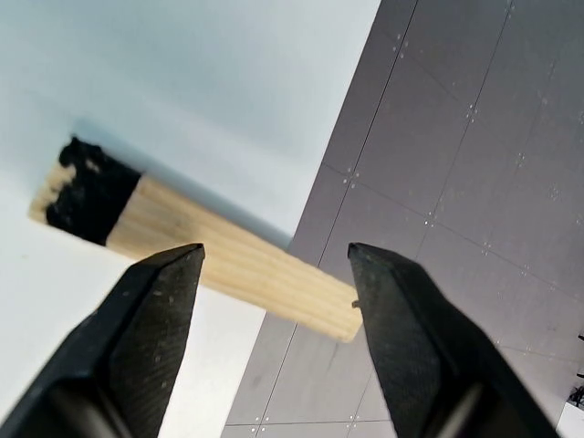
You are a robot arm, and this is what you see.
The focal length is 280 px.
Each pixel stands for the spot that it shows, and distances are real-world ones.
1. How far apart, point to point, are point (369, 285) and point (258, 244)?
Somewhere around 0.05 m.
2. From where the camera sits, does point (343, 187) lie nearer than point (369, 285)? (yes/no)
no
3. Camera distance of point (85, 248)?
Close to 0.09 m.
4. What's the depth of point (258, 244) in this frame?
Estimated at 0.11 m.
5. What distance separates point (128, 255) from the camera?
That's 0.09 m.
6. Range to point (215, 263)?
Maybe 0.11 m.
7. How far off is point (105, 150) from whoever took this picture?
I'd say 0.09 m.
